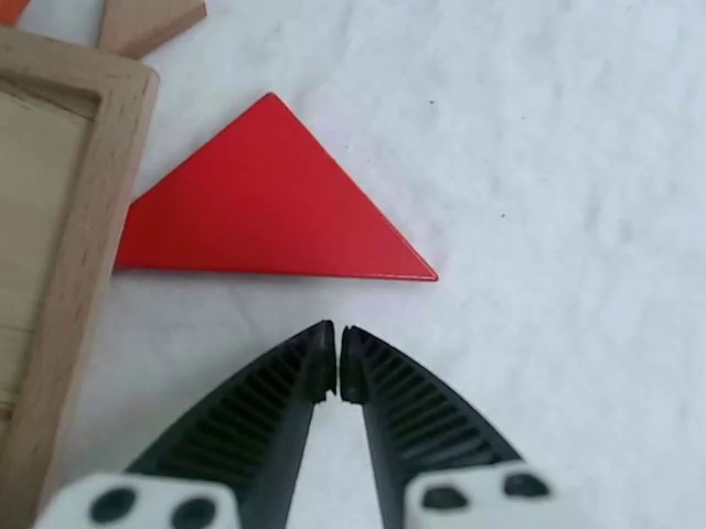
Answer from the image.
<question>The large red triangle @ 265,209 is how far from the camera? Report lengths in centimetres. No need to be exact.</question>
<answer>It's roughly 13 cm from the lens.</answer>
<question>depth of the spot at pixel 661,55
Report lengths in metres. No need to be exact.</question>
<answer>The camera is 0.16 m from the spot at pixel 661,55.</answer>
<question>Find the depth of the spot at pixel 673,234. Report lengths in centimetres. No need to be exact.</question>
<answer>Depth: 16 cm.</answer>
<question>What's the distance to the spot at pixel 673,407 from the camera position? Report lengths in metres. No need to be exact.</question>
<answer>0.15 m.</answer>
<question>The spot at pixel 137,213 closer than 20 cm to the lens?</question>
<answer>yes</answer>
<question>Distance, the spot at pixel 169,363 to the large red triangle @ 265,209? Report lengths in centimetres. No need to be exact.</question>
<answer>Looks like 5 cm.</answer>
